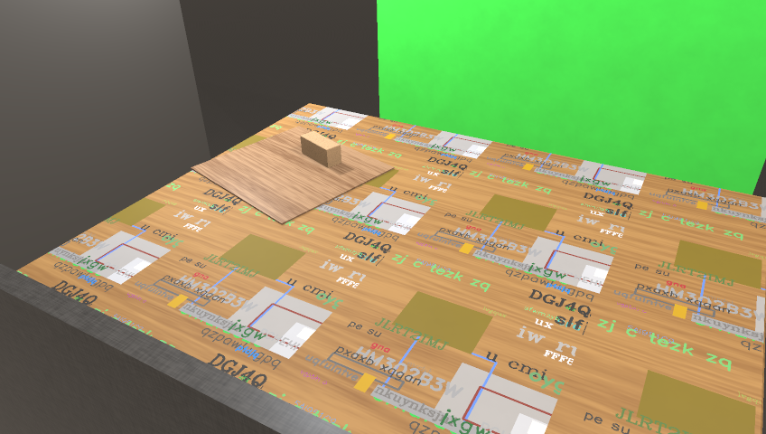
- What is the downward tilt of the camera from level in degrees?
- 33°.
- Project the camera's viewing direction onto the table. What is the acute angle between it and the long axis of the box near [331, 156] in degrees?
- 40°.
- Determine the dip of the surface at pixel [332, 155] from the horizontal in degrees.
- 90°.
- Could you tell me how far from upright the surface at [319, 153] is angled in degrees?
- 0°.
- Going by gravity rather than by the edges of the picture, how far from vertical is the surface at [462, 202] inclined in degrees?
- 90°.
